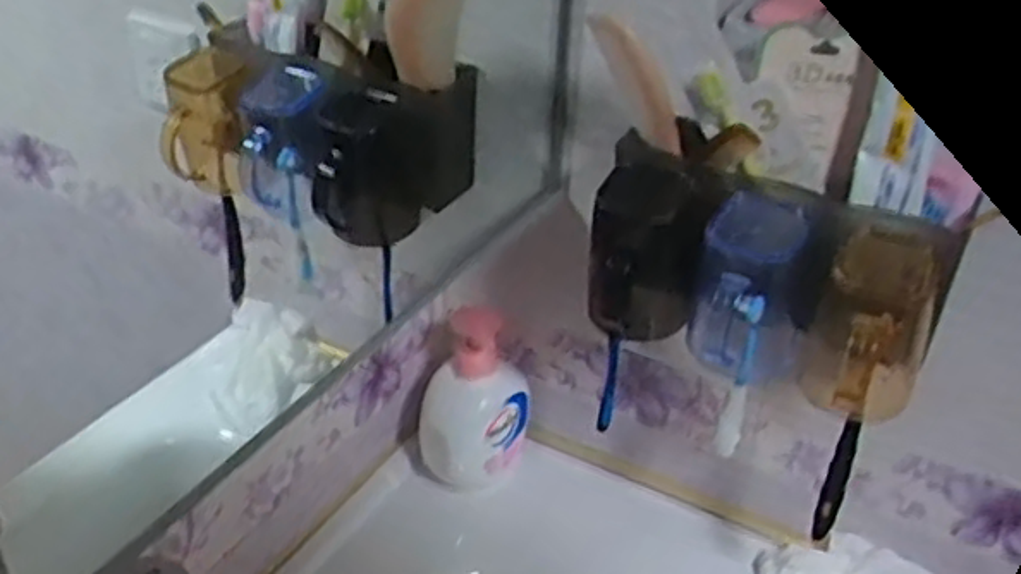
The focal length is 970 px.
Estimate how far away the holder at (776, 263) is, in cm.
63.1
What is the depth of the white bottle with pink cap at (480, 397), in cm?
86.0
